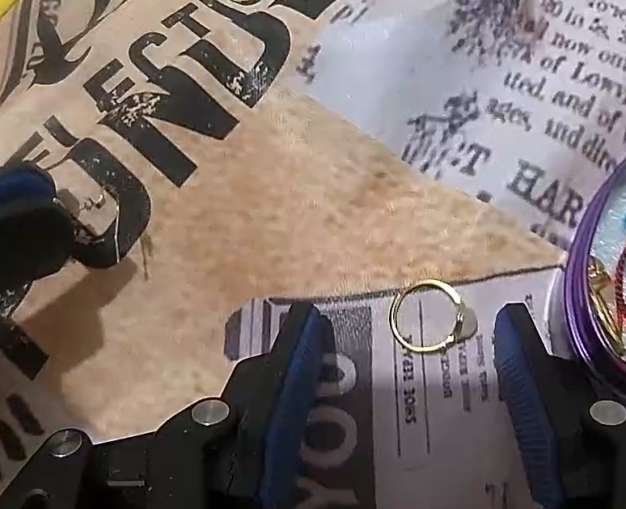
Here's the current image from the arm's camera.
How far is the spot at 346,458 from where the picture was taken?
Answer: Maybe 11.3 centimetres.
How far is the spot at 611,156 from where the picture was taken?
Answer: Maybe 12.3 centimetres.
How far is the spot at 412,401 from where the picture was taken?
Answer: Maybe 11.6 centimetres.
How far is the spot at 203,437 from where the picture was taken?
Answer: Maybe 7.9 centimetres.
How far is the spot at 84,257 from where the picture was taken?
Answer: Maybe 11.7 centimetres.
